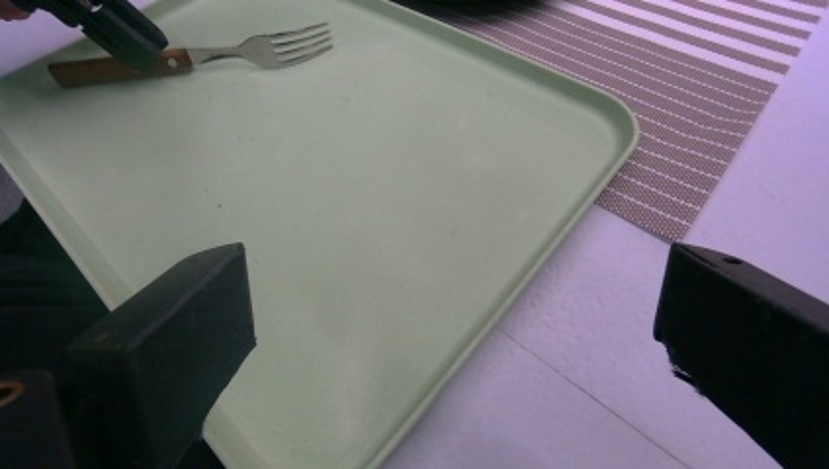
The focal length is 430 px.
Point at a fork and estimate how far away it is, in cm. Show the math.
Location: (284, 49)
Edge pixels: (57, 82), (332, 41)
Size in pixels = √((332 - 57)² + (82 - 41)²) = 278 px
True size ≈ 20.3 cm
Depth = focal length · true size / size in pixels = 430 · 20.3 / 278 = 31.4 cm
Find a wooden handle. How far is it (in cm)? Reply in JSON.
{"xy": [73, 73], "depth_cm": 30.6}
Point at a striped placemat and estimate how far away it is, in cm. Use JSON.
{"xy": [693, 57], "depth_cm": 28.3}
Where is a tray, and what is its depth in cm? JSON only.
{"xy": [401, 163], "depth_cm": 24.7}
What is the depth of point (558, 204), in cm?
22.3
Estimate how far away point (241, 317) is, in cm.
8.7
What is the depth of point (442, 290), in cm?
20.1
